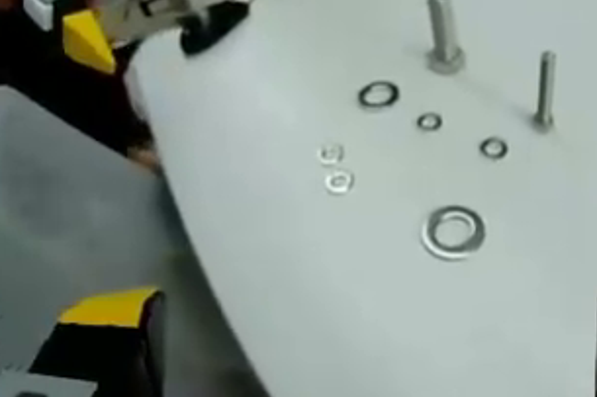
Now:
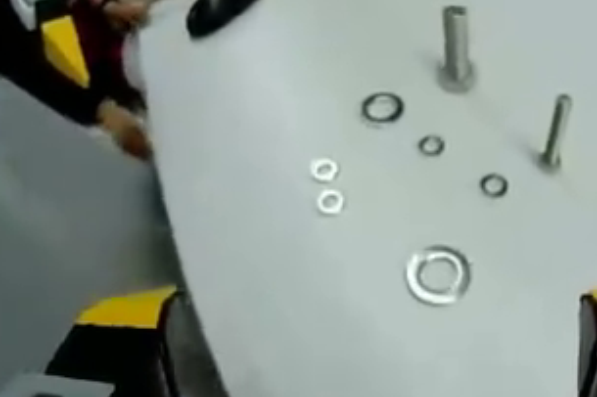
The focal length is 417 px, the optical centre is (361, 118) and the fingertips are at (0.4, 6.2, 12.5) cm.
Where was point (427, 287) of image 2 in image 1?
[441, 244]
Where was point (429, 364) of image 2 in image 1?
[453, 317]
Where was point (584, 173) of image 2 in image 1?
[575, 127]
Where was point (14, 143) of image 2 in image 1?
[27, 147]
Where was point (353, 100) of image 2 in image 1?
[350, 91]
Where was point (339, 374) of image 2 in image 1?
[365, 338]
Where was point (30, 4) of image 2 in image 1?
[47, 3]
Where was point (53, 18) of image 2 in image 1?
[74, 12]
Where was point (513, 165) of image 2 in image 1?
[509, 128]
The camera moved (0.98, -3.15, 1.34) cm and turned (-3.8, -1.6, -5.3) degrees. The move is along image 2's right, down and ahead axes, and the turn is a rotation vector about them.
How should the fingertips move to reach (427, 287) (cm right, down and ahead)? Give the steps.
Same point in image 1: (441, 244)
Lens distortion: significant, but it mostly cancels in the depth
Corrected for the turn = (441, 244) rotated by (3.8, 1.6, 5.3) degrees = (441, 222)
Shift in y = 222 - 287 = -65 px
Pixels from centre = 222 - 118 = 104 px
Depth = (focal length × move down - pixels from centre × move ahead) / shift = (417 × (-3.15) - 104 × 1.34) / (-65) = (-1313.55 - 139.36) / (-65) = -1452.91 / (-65) = 22.4 cm
Right of the camera ≈ 3.7 cm
Down from the camera ≈ 9.7 cm
Offset = (right, down, depth) - fingertips = (3.7, 9.7, 22.4) - (0.4, 6.2, 12.5) = (3.3, 3.5, 9.9) cm
If I closed now, would that point be between the fingertips? no
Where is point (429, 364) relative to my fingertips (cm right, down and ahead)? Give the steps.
Same point in image 1: (453, 317)
Lens distortion: too large to triangulate
Depth ≈ 18.2 cm
Right of the camera ≈ 3.4 cm
Down from the camera ≈ 12.5 cm
Offset = (right, down, depth) - fingertips = (3.4, 12.5, 18.2) - (0.4, 6.2, 12.5) = (3.0, 6.3, 5.7) cm
If I closed now, would that point be between the fingertips? no
